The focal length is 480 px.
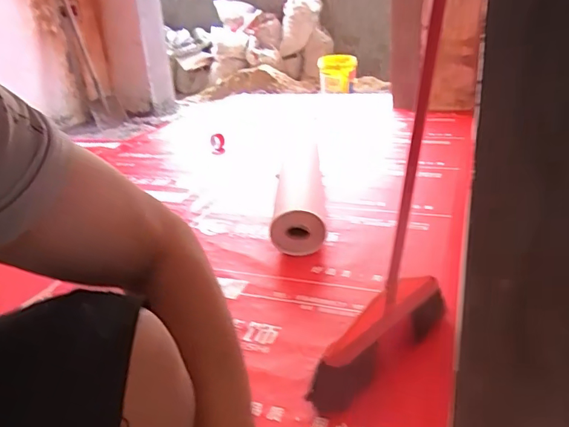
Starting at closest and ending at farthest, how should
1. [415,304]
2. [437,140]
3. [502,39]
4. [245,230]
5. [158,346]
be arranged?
[158,346] < [502,39] < [415,304] < [245,230] < [437,140]

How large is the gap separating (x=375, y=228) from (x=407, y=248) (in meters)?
0.127

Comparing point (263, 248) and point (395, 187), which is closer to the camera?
point (263, 248)

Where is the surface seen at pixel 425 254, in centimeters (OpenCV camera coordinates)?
(43.2, 12.5, 146.3)

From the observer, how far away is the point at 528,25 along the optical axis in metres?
0.475

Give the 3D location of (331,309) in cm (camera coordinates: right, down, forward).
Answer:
(11.4, 23.2, 116.1)

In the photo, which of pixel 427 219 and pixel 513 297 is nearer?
pixel 513 297

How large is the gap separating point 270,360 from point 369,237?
1.944ft

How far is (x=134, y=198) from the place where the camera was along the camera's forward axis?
14.26 inches

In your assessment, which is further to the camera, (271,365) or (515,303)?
(271,365)

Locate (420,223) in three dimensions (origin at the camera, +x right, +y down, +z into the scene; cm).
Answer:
(44.1, 3.2, 154.3)

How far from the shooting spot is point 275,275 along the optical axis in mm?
1337

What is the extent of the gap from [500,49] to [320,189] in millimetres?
1360

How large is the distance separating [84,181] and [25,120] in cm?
7.0

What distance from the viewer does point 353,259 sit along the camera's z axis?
4.528ft

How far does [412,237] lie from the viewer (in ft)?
4.892

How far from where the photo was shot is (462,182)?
5.958ft

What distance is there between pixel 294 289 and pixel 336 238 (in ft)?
0.978

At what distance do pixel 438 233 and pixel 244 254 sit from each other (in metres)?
0.617

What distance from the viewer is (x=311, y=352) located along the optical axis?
1.025m

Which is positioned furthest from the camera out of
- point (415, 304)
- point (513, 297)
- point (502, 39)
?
point (415, 304)

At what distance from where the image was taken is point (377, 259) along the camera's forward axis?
1.342m

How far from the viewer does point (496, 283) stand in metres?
0.550
